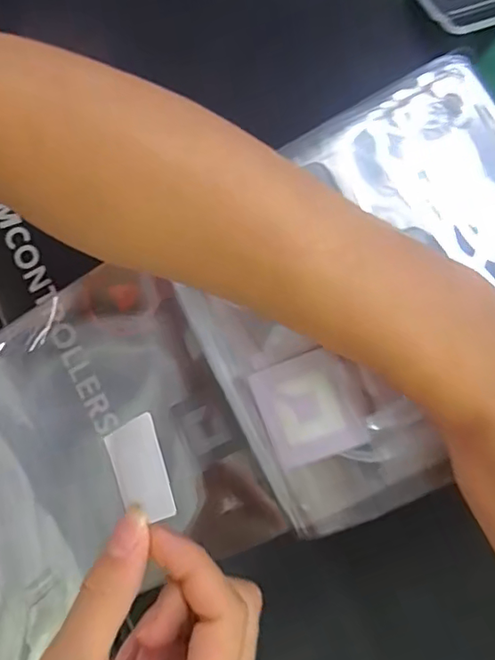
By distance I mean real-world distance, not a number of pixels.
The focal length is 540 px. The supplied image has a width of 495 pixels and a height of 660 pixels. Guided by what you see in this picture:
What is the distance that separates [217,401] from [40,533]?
0.520ft

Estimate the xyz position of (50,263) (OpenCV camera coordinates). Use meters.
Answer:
(-0.117, -0.040, 0.316)

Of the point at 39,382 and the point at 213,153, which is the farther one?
the point at 39,382

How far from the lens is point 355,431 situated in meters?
0.220

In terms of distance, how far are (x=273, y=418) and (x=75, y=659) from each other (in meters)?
0.112

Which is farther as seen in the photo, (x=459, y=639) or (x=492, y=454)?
(x=459, y=639)

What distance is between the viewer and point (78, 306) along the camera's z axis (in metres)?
0.311

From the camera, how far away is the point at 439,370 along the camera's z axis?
17.5cm

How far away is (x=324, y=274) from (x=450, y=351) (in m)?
0.047

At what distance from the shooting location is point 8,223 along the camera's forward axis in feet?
1.042

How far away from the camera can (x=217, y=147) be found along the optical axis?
0.194m

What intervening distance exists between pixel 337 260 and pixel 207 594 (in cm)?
13.6

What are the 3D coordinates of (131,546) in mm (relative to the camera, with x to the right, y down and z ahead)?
(-45, 84, 221)

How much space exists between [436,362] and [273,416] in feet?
0.249

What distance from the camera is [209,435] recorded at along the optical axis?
0.309 m

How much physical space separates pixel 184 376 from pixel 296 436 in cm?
10.0

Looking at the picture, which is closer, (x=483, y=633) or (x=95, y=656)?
(x=95, y=656)

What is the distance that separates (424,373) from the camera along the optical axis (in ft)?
0.585

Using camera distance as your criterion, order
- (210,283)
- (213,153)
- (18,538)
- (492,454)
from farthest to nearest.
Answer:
(18,538) → (210,283) → (213,153) → (492,454)

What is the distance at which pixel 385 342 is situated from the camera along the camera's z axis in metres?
0.182

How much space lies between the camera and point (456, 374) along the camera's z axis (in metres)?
0.173

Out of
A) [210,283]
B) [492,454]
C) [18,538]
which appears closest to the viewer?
[492,454]

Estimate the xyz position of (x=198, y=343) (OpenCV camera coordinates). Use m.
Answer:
(-0.027, 0.007, 0.300)
